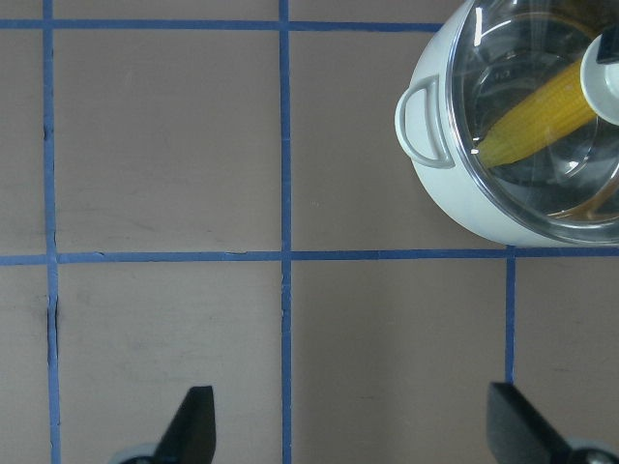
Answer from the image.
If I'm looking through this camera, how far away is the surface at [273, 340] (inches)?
about 18.4 inches

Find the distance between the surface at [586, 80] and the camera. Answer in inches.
about 12.1 inches

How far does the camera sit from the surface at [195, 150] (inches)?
about 18.1 inches

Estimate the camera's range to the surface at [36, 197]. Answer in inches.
about 17.9 inches

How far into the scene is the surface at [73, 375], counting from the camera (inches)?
about 18.1 inches

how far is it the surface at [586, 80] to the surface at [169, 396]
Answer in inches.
about 18.3 inches

